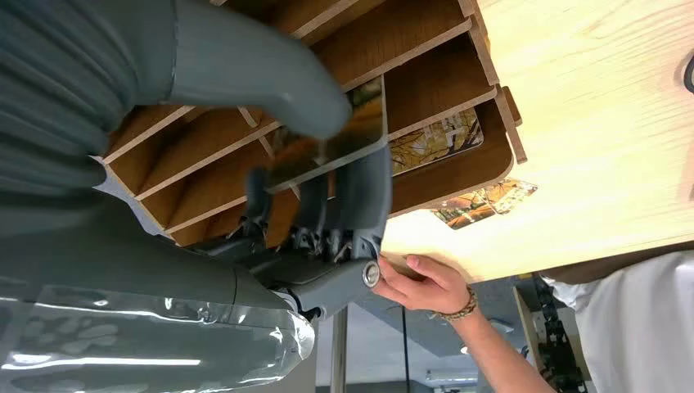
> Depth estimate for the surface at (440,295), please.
430 millimetres
